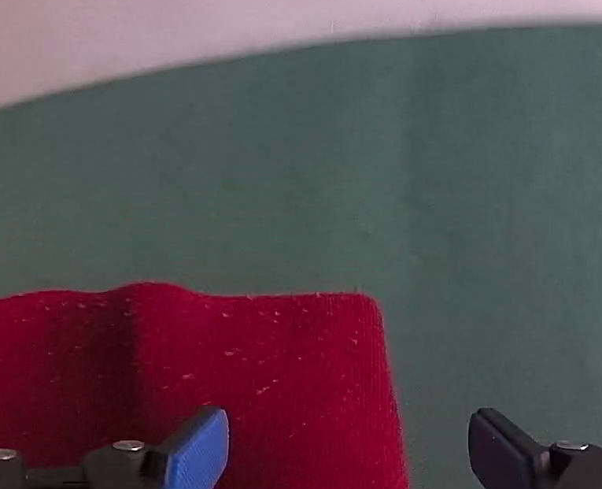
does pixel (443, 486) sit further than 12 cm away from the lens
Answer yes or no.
Yes

